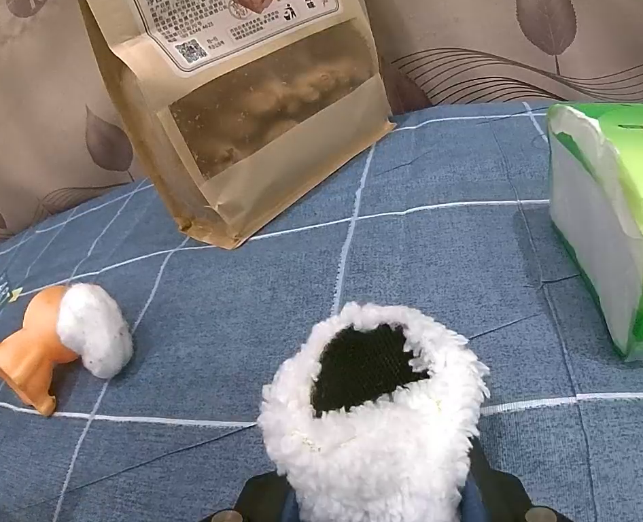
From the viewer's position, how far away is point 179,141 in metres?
0.212

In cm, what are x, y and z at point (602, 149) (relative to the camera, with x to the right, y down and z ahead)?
(8.6, -3.9, 10.8)

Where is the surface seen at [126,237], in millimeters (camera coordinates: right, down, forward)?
(-165, -25, 329)

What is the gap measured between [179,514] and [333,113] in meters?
0.250

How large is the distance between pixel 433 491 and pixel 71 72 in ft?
1.614

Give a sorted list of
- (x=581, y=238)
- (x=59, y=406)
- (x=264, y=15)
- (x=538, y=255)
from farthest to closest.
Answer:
(x=264, y=15) → (x=59, y=406) → (x=538, y=255) → (x=581, y=238)

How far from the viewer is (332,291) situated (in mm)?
191

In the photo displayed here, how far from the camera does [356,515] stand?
0.078m

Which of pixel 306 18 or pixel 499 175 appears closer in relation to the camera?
pixel 499 175

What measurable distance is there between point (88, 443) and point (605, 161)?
0.793ft

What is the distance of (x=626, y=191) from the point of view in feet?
0.314

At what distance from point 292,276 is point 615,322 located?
0.148 m

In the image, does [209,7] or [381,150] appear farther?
[381,150]

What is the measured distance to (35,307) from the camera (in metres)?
0.206

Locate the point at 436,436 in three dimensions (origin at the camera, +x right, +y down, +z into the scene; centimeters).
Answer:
(2.5, 3.9, 8.6)

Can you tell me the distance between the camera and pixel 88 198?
0.472 meters

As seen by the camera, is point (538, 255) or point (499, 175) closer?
point (538, 255)

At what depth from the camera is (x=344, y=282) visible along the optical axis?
0.635ft

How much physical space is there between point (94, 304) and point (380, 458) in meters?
0.166

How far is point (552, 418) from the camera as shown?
4.34 inches

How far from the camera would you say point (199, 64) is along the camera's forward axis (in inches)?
8.14

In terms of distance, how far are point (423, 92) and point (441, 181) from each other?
0.144 metres

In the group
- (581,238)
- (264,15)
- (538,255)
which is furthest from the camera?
(264,15)
